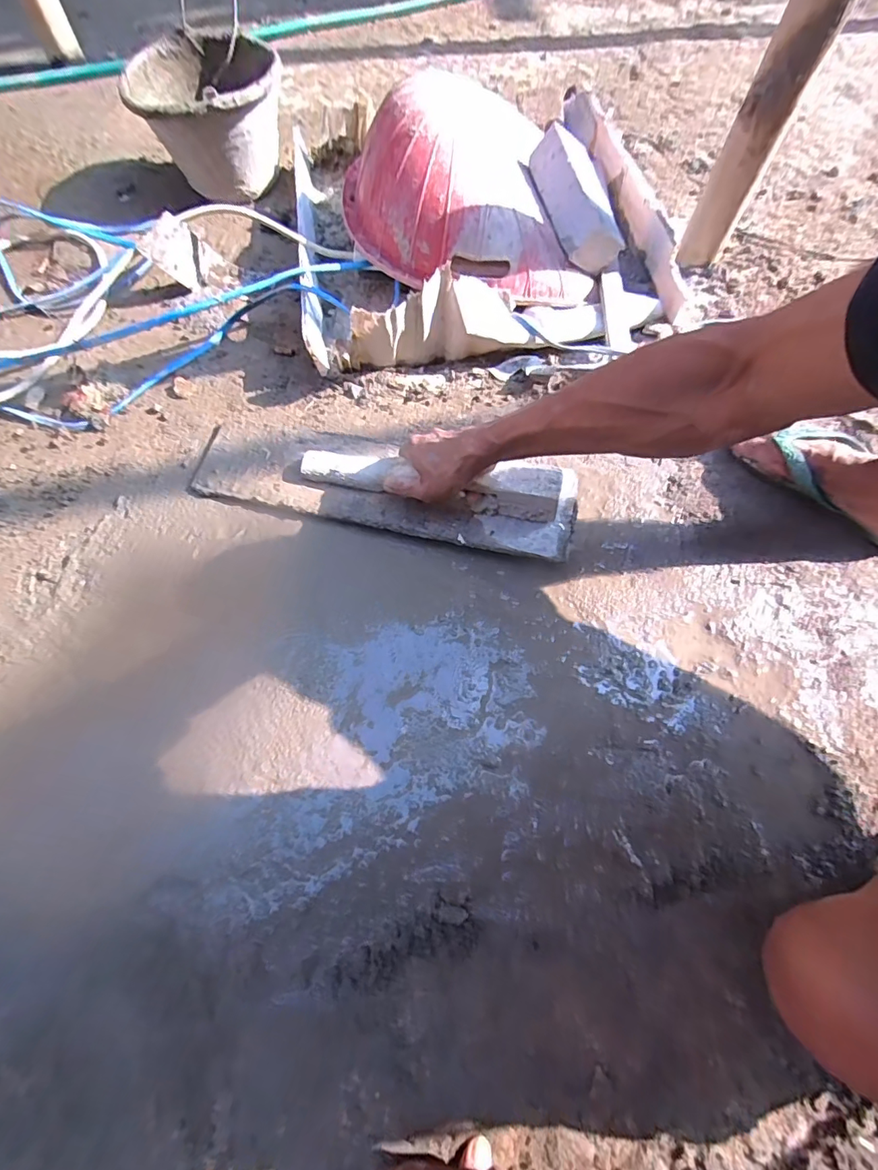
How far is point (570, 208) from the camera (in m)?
0.674
